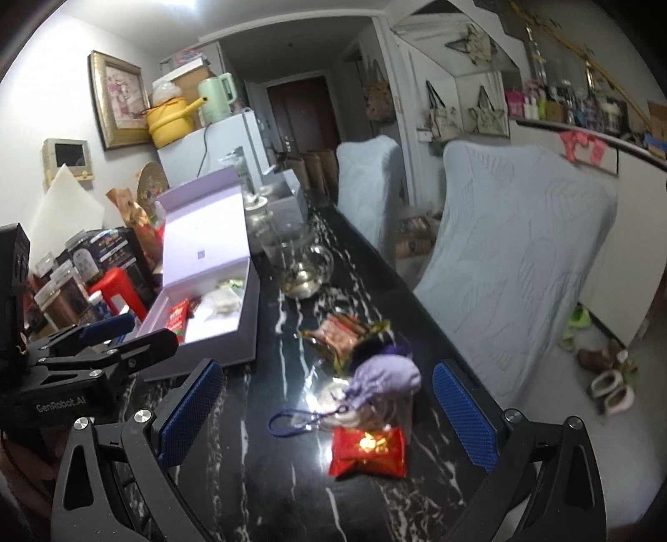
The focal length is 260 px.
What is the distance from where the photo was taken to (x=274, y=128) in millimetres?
3295

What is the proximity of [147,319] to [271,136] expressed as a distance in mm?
3708

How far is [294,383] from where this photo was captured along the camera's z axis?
0.980 feet

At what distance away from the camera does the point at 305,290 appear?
1.436ft

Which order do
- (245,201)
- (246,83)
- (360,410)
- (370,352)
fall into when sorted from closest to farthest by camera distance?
(360,410) → (370,352) → (245,201) → (246,83)

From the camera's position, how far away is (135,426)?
57 millimetres

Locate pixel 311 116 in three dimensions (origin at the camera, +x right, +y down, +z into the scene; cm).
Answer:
(-26.5, -260.3, 337.4)

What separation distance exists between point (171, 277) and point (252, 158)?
0.803 m

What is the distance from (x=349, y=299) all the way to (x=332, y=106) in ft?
13.063

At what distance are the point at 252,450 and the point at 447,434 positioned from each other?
0.203 meters

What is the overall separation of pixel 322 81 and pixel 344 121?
799mm

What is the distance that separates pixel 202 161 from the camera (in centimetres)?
100.2

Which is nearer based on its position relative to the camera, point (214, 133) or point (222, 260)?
point (222, 260)

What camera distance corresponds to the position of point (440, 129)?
162.4 centimetres

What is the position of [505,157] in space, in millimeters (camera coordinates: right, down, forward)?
(384, -276, 410)

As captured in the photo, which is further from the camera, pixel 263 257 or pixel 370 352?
pixel 263 257

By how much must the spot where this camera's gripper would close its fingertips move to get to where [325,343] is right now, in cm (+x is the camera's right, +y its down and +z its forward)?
(-0.4, 2.9, 15.2)

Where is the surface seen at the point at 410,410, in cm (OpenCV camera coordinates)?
(8.1, 12.3, 22.1)

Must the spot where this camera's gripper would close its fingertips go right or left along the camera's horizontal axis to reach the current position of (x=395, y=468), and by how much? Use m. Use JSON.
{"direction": "right", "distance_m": 0.057}

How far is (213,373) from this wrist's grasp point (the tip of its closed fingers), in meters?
0.059

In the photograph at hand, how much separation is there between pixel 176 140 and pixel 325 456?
4.306 ft

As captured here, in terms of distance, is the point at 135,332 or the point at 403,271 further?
the point at 403,271

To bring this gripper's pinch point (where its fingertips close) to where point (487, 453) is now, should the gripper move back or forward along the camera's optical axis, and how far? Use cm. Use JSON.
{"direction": "back", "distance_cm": 7.0}

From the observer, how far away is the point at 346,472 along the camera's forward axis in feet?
0.637

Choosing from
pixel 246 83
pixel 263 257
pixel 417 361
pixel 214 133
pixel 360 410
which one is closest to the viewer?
pixel 360 410

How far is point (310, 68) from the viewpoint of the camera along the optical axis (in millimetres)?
2726

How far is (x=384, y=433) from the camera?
0.197 meters
